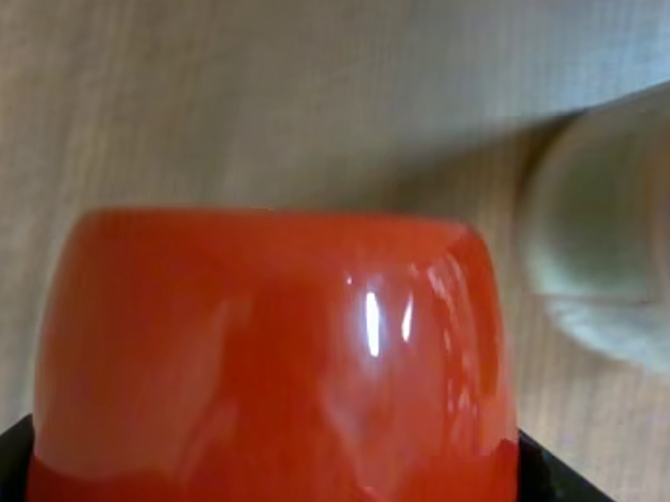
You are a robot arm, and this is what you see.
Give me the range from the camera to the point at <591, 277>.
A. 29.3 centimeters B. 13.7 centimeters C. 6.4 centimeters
B. 13.7 centimeters
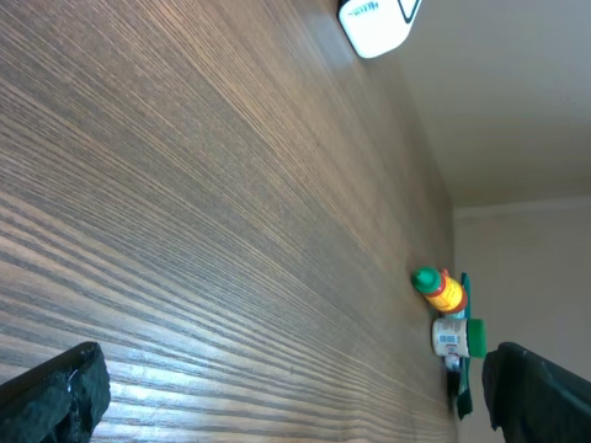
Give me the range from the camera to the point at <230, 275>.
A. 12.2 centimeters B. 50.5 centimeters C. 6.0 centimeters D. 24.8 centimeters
D. 24.8 centimeters
